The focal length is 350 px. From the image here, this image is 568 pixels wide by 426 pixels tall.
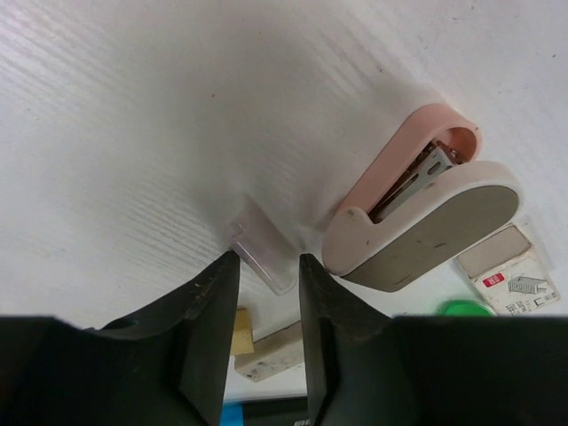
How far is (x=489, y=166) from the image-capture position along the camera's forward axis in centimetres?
8.8

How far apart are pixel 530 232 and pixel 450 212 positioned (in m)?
0.098

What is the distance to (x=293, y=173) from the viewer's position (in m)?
0.124

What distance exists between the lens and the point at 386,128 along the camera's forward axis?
0.384ft

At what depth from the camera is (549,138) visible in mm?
128

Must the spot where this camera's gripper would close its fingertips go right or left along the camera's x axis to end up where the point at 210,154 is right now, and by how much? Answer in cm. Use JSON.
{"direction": "left", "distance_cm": 1.8}

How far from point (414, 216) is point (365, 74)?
4.5 centimetres

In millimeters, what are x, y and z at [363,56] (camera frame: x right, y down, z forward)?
(24, -48, 101)

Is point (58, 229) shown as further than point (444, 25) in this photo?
Yes

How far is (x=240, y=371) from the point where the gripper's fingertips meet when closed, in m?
0.078

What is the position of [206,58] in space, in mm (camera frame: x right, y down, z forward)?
(-21, -45, 96)

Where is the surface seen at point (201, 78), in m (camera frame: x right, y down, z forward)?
(-0.023, -0.040, 0.100)

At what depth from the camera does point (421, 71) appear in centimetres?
10.6

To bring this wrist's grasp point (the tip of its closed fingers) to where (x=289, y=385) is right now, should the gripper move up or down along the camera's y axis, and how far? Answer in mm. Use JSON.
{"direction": "down", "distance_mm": 93}

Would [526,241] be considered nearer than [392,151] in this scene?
No

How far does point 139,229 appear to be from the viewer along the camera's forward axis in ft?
0.431

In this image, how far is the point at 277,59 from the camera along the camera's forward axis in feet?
0.324

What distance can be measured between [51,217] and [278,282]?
9.3 cm

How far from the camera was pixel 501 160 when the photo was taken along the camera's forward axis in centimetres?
13.2

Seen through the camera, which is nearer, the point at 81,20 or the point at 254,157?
the point at 81,20

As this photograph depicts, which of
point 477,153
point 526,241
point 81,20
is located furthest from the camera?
point 526,241

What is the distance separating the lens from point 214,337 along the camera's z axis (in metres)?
0.098

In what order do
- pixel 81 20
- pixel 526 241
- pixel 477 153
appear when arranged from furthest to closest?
1. pixel 526 241
2. pixel 477 153
3. pixel 81 20

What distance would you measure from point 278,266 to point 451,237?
0.074 m

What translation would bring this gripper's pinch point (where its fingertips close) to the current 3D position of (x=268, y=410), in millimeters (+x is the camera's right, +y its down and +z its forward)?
(-3, 111, 81)

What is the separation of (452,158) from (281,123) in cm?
5.3

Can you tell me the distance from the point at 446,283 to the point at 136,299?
152 mm
